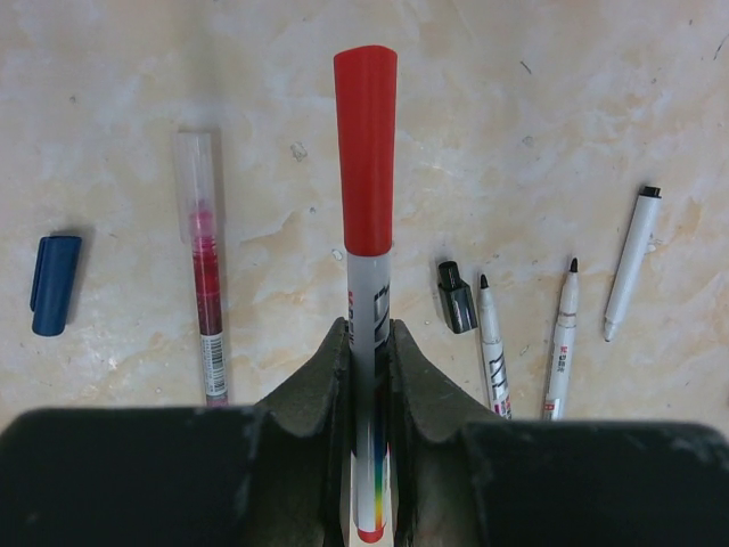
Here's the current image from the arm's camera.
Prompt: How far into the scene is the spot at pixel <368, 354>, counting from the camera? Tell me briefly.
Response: Somewhere near 0.109 meters.

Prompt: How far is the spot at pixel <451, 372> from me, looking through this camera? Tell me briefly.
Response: Estimated at 0.233 meters.

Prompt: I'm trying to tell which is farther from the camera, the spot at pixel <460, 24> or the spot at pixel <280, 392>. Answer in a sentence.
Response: The spot at pixel <460, 24> is more distant.

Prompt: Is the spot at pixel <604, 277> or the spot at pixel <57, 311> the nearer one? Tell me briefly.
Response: The spot at pixel <57, 311>, I think.

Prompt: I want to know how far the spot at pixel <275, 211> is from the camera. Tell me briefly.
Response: 0.189 meters, roughly.

